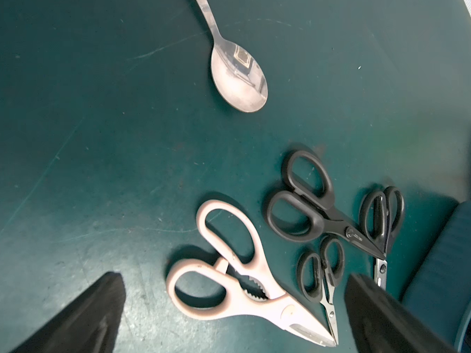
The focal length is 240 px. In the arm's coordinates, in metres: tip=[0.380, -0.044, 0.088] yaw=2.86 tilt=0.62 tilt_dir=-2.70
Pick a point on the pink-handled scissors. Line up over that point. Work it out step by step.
Pink-handled scissors: pixel (279, 309)
Going straight down, the gripper lands at: (182, 225)
Offset right in the image ~ 0.079 m
Offset up in the image ~ -0.079 m
Image right, in the arm's axes = (cos(yaw), sin(yaw)) = (cos(2.86), sin(2.86)) = (-0.961, 0.278)
Image up, in the arm's axes = (-sin(yaw), cos(yaw)) = (-0.278, -0.961)
Move = offset right * image right + offset up * image up = 0.079 * (-0.961, 0.278) + (-0.079) * (-0.278, -0.961) = (-0.054, 0.098) m
Goal = tip + move = (0.380, -0.044) + (-0.054, 0.098) = (0.326, 0.054) m
Distance to move = sqrt((-0.054)**2 + 0.098**2) = 0.112 m
Already lined up (within 0.02 m)? 0.112 >= 0.02, so no
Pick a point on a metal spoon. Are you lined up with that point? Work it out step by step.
Metal spoon: pixel (237, 74)
Going straight down, the gripper lands at: (182, 225)
Offset right in the image ~ 0.035 m
Offset up in the image ~ 0.096 m
Image right, in the arm's axes = (cos(yaw), sin(yaw)) = (cos(2.86), sin(2.86)) = (-0.961, 0.278)
Image up, in the arm's axes = (-sin(yaw), cos(yaw)) = (-0.278, -0.961)
Move = offset right * image right + offset up * image up = 0.035 * (-0.961, 0.278) + 0.096 * (-0.278, -0.961) = (-0.060, -0.083) m
Goal = tip + move = (0.380, -0.044) + (-0.060, -0.083) = (0.320, -0.127) m
Distance to move = sqrt((-0.060)**2 + (-0.083)**2) = 0.102 m
Lined up (within 0.02 m)? 0.102 >= 0.02, so no
